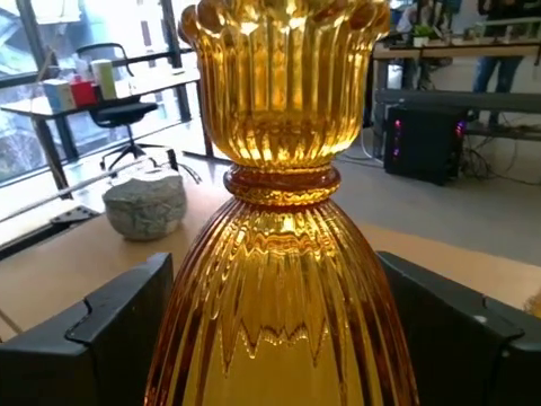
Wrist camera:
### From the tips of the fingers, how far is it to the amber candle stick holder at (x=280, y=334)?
3.7 centimetres

